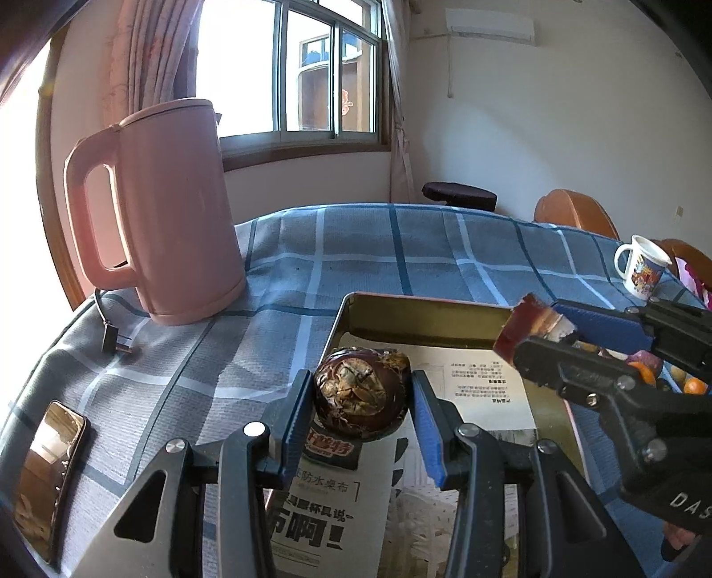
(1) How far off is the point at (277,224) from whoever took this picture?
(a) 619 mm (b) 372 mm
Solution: (b) 372 mm
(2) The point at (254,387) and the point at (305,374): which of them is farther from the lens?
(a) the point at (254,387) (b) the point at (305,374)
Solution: (a) the point at (254,387)
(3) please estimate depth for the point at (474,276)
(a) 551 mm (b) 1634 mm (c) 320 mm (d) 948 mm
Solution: (c) 320 mm
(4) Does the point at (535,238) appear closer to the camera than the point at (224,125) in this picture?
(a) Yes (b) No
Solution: (a) Yes
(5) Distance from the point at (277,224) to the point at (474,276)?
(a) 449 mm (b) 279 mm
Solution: (b) 279 mm
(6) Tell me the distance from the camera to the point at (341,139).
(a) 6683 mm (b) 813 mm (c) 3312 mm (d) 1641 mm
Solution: (d) 1641 mm
